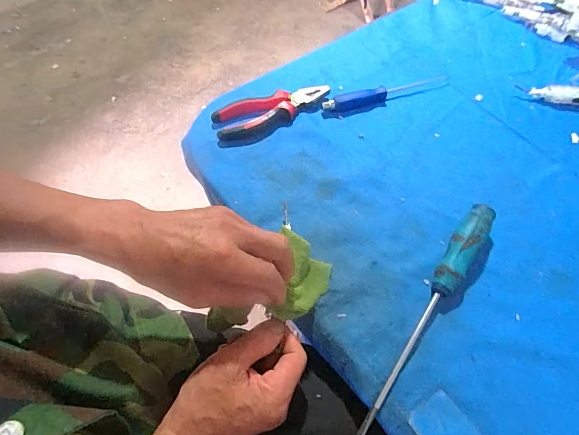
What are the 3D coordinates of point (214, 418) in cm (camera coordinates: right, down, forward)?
(-5.8, 15.6, 28.4)

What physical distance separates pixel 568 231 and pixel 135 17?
78.17 inches

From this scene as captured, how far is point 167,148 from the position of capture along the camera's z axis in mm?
1279

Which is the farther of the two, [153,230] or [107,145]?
[107,145]

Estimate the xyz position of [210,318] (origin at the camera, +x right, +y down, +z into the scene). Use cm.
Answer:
(-8.0, 10.2, 36.9)

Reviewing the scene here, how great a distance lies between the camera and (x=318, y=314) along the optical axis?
0.35m

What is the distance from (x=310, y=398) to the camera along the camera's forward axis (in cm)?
35.0

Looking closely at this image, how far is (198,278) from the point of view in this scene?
283 mm

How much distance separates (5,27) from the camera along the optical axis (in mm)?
1686

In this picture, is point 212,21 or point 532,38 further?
point 212,21

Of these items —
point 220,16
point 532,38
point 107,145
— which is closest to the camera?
point 532,38

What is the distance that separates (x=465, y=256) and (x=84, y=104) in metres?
1.52

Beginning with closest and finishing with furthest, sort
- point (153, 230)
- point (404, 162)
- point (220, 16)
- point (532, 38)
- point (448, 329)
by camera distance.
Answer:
1. point (153, 230)
2. point (448, 329)
3. point (404, 162)
4. point (532, 38)
5. point (220, 16)

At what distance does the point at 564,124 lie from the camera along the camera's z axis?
0.47 metres

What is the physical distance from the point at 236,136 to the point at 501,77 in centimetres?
39.7

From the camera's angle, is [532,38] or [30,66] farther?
[30,66]

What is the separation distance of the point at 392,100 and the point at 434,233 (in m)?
0.21

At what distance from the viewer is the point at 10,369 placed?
0.939 feet

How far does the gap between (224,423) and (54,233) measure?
0.652 feet

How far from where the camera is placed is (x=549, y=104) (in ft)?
1.60

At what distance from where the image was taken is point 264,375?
308mm

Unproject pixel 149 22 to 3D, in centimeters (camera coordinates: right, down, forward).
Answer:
(-65.1, -90.6, 171.5)

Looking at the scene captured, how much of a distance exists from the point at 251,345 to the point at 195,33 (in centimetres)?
163.4
